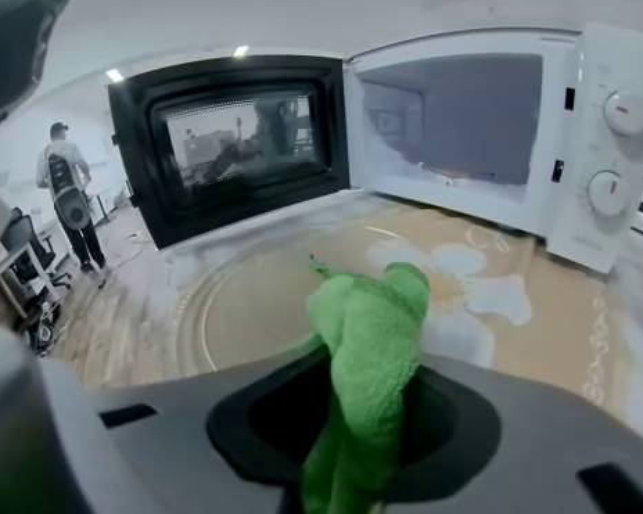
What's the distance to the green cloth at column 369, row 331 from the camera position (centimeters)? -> 8.7
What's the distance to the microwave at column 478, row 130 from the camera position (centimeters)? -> 31.1
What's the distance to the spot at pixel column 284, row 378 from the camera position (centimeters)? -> 7.4
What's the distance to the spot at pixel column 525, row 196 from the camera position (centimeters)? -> 16.5
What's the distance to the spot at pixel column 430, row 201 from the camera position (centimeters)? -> 28.2
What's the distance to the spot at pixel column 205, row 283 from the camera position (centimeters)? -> 21.6
